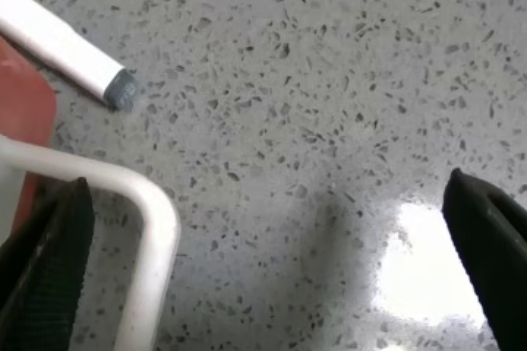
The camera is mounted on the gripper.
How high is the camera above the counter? 169 mm
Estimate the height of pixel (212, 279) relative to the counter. 0 mm
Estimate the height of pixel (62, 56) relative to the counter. 15 mm
